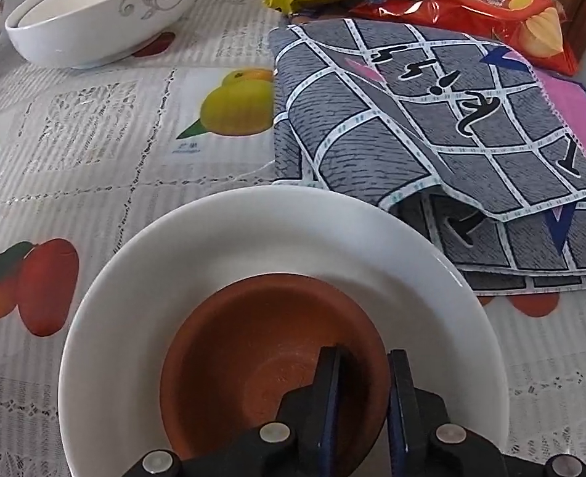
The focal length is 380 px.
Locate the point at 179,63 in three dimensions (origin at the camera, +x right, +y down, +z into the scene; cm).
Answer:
(-9.5, -13.7, 27.1)

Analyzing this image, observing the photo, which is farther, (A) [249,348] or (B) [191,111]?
(B) [191,111]

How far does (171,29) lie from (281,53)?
18.8cm

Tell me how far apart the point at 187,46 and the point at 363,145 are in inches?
9.23

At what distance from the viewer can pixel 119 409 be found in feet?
0.310

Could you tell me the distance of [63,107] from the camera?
24.1cm

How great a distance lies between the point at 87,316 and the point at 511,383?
16.4 centimetres

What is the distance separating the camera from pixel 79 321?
0.307 ft

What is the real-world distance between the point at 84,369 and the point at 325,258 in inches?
3.21

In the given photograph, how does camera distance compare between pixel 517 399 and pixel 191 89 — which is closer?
pixel 517 399

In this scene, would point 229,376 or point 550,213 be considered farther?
point 550,213

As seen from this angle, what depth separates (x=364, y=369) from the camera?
0.346 ft

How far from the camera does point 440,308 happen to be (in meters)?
0.104

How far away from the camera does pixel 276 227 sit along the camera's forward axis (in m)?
0.120

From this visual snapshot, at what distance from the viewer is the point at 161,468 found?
0.066m

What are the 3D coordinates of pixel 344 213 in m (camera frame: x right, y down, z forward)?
(0.016, -0.008, 0.116)

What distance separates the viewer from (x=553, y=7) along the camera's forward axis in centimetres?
22.1
